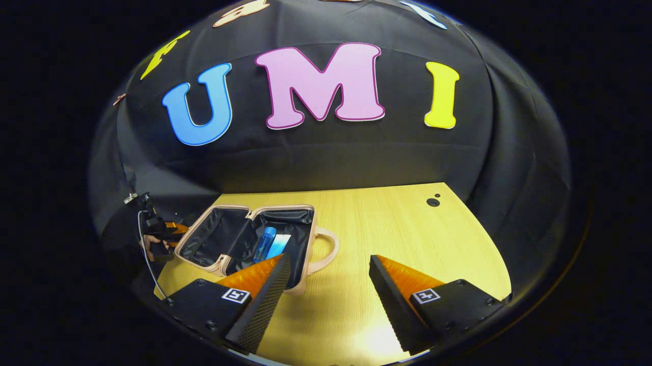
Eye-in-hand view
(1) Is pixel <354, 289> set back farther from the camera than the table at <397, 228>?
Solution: No
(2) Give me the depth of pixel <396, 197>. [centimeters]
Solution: I'd estimate 60.8 cm.
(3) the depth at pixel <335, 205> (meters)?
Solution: Around 0.609 m.
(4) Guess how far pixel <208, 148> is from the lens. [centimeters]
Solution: It's 47.9 cm away.
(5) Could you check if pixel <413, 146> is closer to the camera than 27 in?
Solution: Yes
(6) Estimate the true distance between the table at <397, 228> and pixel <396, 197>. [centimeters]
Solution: Roughly 17.6 cm in a straight line.
